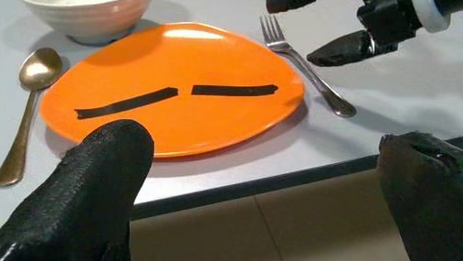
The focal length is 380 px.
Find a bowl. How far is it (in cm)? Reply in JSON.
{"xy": [78, 11], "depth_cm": 36.7}
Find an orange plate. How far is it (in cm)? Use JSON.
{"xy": [183, 55], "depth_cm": 40.4}
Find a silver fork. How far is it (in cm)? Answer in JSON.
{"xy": [274, 36], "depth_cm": 43.9}
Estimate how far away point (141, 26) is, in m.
0.476
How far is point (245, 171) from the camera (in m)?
0.271
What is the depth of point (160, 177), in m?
0.266
